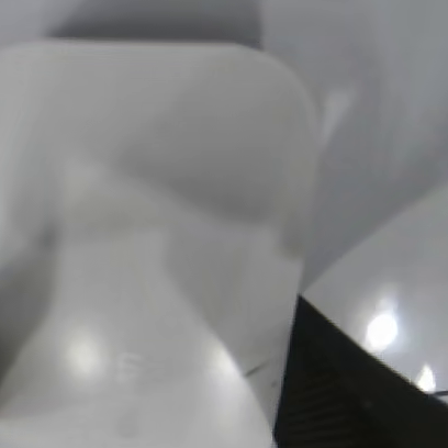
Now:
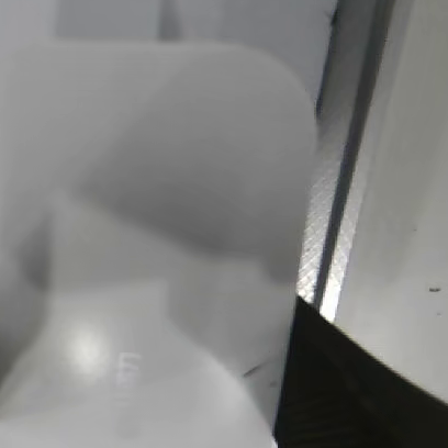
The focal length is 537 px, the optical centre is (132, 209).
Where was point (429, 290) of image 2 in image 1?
out of view
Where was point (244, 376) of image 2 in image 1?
moved
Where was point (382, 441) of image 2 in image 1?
on the gripper
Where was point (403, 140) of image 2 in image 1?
out of view
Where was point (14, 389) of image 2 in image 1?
moved
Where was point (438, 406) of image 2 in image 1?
on the gripper
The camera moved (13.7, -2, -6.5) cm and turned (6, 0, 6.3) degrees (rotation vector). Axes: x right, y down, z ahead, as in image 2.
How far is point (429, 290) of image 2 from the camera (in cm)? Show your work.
In image 1: out of view, so can't triangulate
Estimated depth ≈ 17.6 cm
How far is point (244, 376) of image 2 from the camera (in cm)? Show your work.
In image 1: it moved, so can't triangulate
Estimated depth ≈ 10.3 cm
